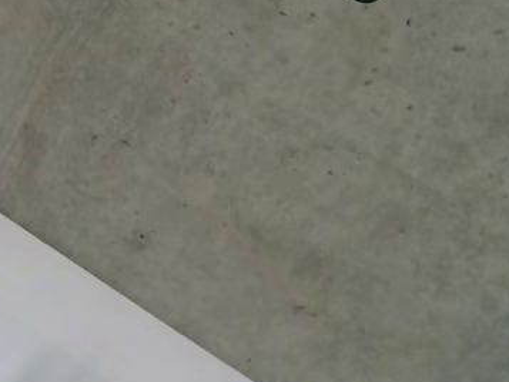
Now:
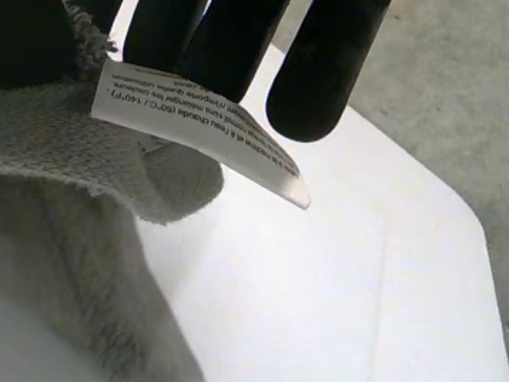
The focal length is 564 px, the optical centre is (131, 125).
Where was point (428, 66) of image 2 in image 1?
[350, 358]
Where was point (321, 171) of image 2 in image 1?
out of view
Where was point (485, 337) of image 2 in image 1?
out of view
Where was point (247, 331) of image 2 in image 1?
out of view
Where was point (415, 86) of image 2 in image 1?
[343, 378]
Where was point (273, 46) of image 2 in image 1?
[201, 349]
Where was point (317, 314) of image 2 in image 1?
out of view
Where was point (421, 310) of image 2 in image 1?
out of view
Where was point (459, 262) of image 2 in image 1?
out of view
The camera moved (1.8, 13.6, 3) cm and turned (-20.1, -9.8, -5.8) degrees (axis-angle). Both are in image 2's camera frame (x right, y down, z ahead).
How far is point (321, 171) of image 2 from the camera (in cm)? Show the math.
In image 1: out of view, so can't triangulate
Depth by eye ≈ 48.5 cm
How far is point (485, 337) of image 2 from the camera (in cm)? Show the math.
In image 1: out of view, so can't triangulate
Depth by eye ≈ 44.7 cm
